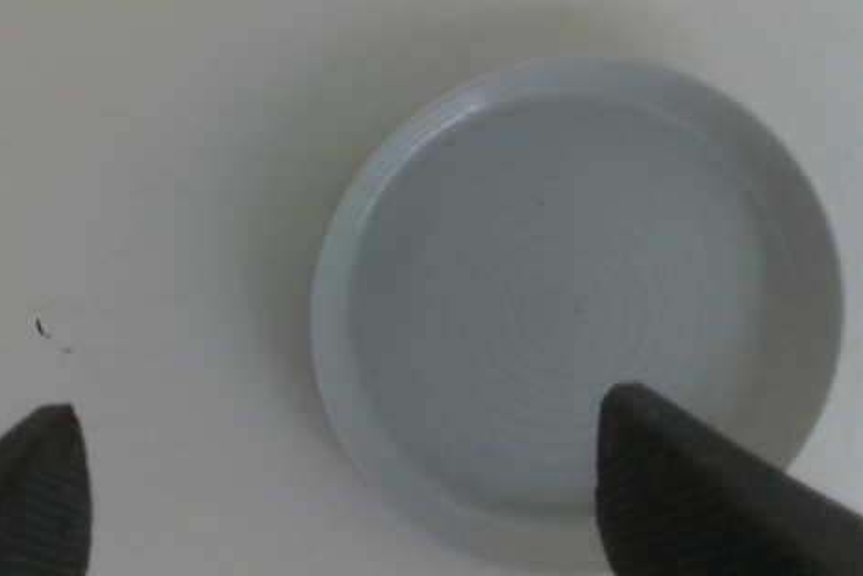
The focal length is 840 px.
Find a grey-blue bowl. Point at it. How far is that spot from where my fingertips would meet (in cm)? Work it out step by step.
Where the fingertips would meet: at (357, 447), depth: about 11.9 cm
Grey-blue bowl: at (576, 310), depth: about 28.5 cm
Ahead = object depth - fingertip depth = 28.5 - 11.9 = 16.6 cm
Right of the fingertips: about 8.0 cm
Down from the fingertips: about -0.7 cm
Straight-line distance = sqrt(ahead^2 + right^2 + down^2) = sqrt(16.6^2 + 8.0^2 + (-0.7)^2) = 18.4 cm
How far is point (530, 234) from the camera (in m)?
0.29
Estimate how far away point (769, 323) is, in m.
0.28
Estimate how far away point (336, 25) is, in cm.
30.0
